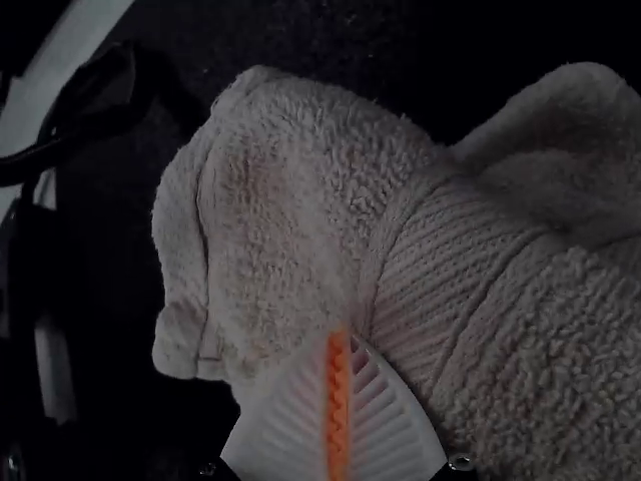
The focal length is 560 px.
Distance of point <376, 51> from the lens (inches)? Just the number.
=> 8
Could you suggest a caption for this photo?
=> A white gripper with an orange strip reaches toward a rumpled, pale towel in dim light.
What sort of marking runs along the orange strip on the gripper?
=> Wavy, zigzag ridges
depth check: the point at <321, 31> vs point <155, 133>, which is farther
=> point <155, 133>
distance camera point <56, 57>
(Unit: inches) Just the number.
=> 21
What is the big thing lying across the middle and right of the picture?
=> It is a crumpled, pale fluffy cloth that looks like a towel.
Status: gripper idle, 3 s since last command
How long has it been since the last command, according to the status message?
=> It has been 3 seconds since the last command.
